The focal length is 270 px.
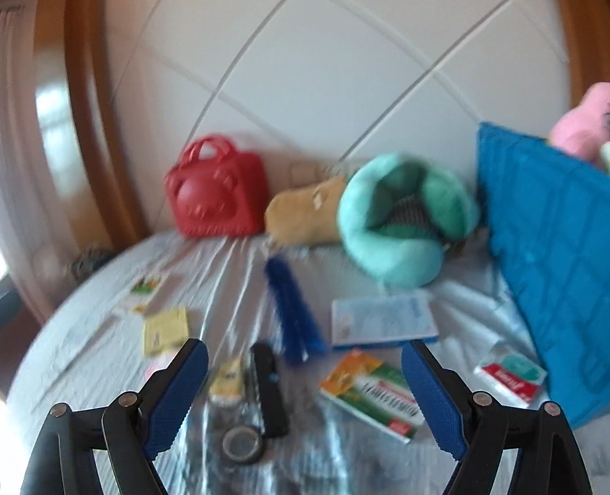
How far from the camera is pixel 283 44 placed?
59.9 centimetres

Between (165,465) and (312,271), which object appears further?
(312,271)

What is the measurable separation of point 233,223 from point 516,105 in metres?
0.88

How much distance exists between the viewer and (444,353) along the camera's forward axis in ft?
1.19

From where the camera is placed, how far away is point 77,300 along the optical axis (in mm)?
616

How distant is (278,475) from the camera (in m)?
0.24

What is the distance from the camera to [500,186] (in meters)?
0.41

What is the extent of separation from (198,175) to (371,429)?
2.269ft

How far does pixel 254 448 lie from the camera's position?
0.874 ft

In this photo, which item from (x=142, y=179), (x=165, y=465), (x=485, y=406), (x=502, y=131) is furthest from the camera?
(x=142, y=179)

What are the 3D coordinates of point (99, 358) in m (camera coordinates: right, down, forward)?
(-0.426, 0.220, 0.419)

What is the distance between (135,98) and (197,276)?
2.291ft

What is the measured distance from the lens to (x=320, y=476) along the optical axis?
9.27 inches

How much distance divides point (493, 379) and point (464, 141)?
2.005ft

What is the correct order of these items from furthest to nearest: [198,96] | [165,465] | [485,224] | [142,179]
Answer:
[142,179], [198,96], [485,224], [165,465]

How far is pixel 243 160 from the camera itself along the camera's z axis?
0.68m

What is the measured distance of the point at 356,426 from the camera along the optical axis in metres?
0.29

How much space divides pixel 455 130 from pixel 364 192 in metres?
0.39

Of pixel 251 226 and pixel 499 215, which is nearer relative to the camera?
pixel 499 215

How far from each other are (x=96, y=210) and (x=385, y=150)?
40.73 inches

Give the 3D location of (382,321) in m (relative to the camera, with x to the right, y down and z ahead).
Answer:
(0.126, 0.118, 0.422)

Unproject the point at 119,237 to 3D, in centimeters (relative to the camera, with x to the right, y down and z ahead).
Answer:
(-74.9, -5.2, 93.3)

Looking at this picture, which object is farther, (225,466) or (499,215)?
(499,215)
